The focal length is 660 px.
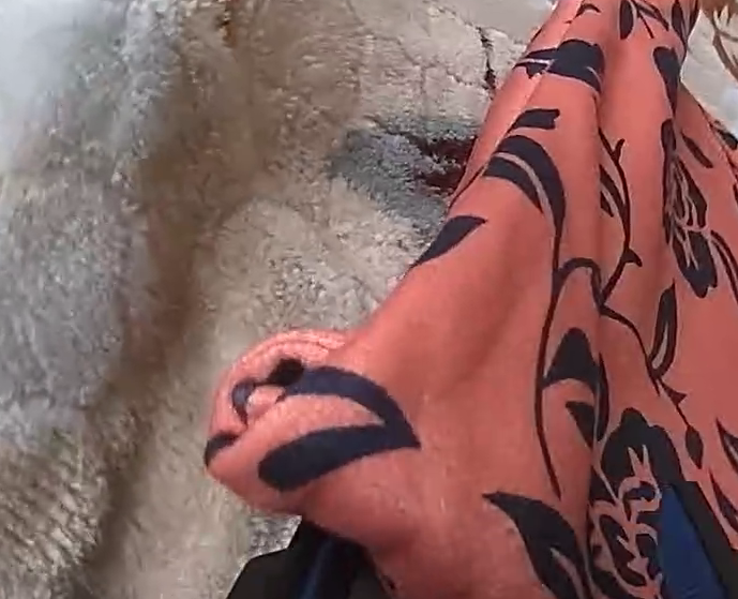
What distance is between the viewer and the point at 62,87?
3.47 inches

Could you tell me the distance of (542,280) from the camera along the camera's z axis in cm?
11.1

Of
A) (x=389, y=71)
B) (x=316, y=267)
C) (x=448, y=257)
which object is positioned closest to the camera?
(x=448, y=257)

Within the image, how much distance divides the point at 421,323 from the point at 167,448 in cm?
4.9

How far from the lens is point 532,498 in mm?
90

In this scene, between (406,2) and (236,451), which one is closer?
(236,451)

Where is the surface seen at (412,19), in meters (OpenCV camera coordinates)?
(0.010, -0.078, 0.172)

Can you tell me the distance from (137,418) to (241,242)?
0.126ft

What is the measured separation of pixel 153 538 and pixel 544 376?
71 mm

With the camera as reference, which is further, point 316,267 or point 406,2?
point 406,2

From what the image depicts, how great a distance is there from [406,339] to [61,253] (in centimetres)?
5.3

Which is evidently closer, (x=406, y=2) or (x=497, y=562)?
(x=497, y=562)

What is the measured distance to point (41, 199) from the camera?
0.288 feet

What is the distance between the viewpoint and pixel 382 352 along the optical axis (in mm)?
90

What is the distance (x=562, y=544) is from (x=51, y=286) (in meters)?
0.084

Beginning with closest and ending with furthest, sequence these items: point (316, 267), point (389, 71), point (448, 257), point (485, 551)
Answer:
point (485, 551)
point (448, 257)
point (316, 267)
point (389, 71)

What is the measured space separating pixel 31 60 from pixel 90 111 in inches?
0.51

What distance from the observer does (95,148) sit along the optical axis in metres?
0.093

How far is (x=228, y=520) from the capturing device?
0.110 metres

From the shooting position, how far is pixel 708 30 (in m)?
0.340

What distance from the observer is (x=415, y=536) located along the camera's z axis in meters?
0.079

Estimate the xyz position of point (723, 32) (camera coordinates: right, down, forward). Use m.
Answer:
(0.219, -0.177, 0.353)

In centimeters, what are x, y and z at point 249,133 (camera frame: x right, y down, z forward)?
(-2.4, -3.1, 12.2)
